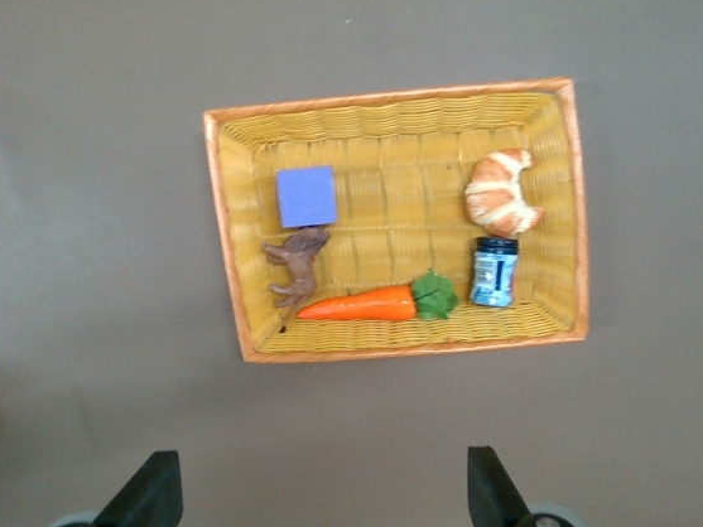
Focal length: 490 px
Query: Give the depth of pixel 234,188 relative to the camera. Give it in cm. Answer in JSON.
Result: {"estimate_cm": 55}
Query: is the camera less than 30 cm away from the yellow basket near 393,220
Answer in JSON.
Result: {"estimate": false}
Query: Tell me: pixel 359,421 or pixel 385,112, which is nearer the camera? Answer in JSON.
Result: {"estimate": "pixel 385,112"}
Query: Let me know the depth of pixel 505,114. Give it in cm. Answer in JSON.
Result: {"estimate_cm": 54}
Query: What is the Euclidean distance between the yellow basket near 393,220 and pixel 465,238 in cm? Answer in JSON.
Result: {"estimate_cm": 9}
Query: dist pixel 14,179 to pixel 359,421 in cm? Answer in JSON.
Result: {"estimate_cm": 53}
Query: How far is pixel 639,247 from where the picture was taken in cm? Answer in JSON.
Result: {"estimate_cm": 59}
